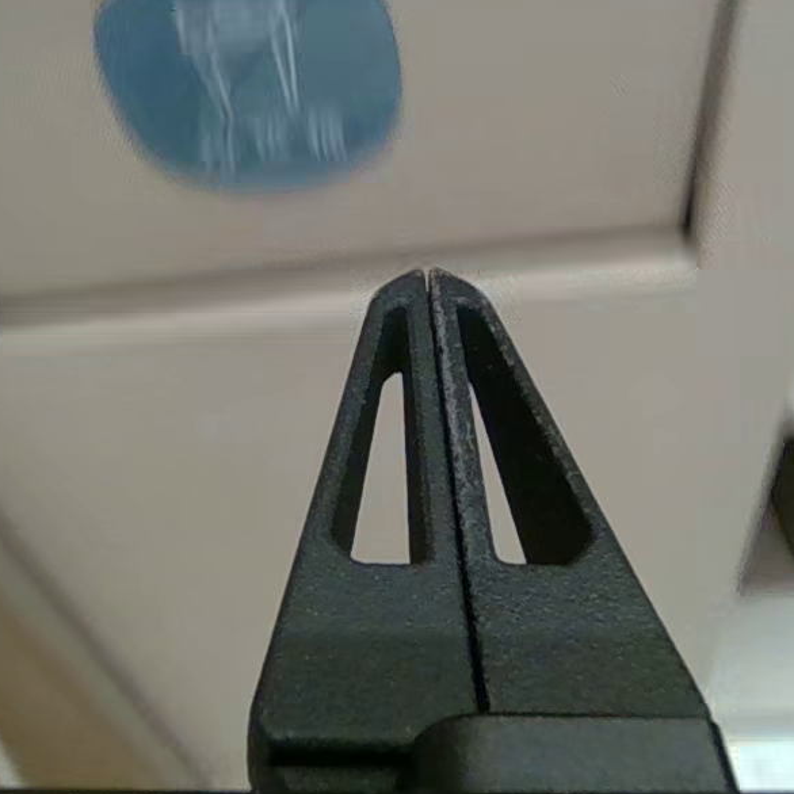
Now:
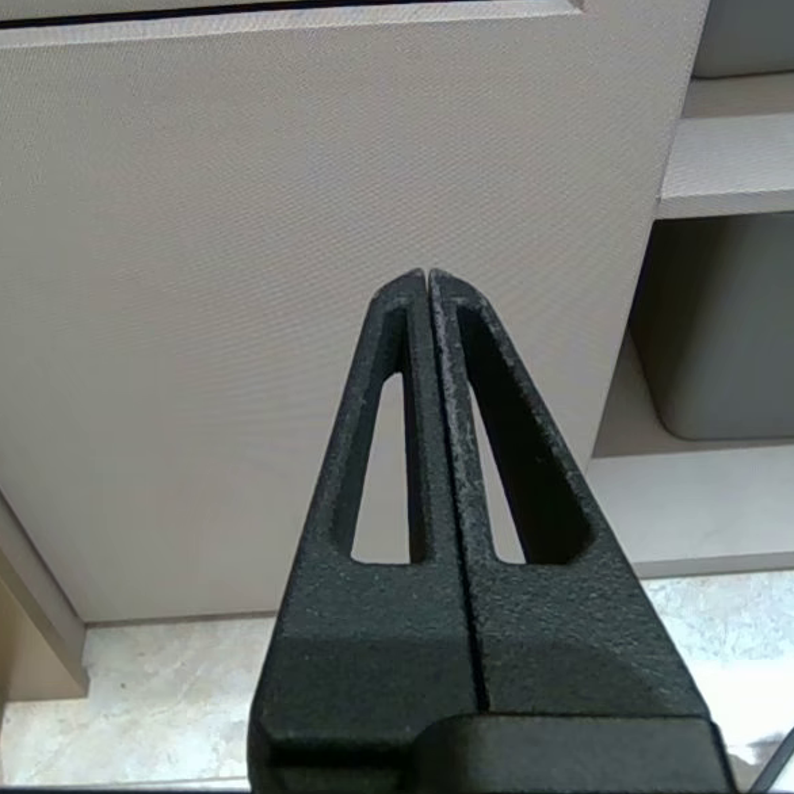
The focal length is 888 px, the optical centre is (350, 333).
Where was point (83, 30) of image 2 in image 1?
[193, 315]
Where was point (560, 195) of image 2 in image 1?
[682, 421]
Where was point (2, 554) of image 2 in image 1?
[128, 740]
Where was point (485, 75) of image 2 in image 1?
[599, 328]
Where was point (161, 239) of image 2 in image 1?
[275, 477]
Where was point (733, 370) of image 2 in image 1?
out of view
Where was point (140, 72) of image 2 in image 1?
[249, 348]
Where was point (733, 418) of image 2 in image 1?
out of view
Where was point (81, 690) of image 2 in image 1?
out of view
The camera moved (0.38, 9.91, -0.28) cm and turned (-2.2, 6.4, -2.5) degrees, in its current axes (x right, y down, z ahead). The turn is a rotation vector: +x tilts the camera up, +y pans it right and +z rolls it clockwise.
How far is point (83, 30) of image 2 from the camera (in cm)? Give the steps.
In image 1: (193, 315)
Lens distortion: small
Without the rotation = (193, 315) rotated by (2.2, -6.4, 2.5) degrees = (90, 271)
Disparity in y = 271 - 30 = 241 px
Pixels from centre = 271 - 333 = -62 px
Depth = (focal length · move down - pixels from centre · move ahead) / disparity = (888 · 9.91 - (-62) · (-0.28)) / 241 = (8800.08 - 17.36) / 241 = 8782.72 / 241 = 36.4 cm
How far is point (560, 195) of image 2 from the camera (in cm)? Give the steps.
In image 1: (682, 421)
Lens distortion: small
Without the rotation = (682, 421) rotated by (2.2, -6.4, 2.5) degrees = (569, 396)
Disparity in y = 396 - 195 = 201 px
Pixels from centre = 396 - 333 = 63 px
Depth = (focal length · move down - pixels from centre · move ahead) / disparity = (888 · 9.91 - 63 · (-0.28)) / 201 = (8800.08 - (-17.64)) / 201 = 8817.72 / 201 = 43.9 cm
